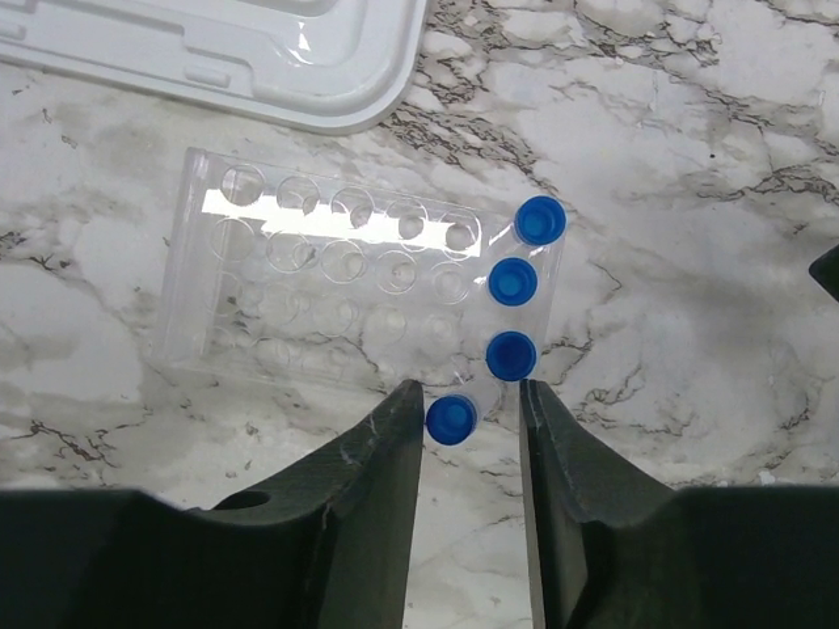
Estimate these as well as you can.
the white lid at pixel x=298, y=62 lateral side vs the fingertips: left
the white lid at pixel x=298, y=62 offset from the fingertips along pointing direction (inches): 5.1
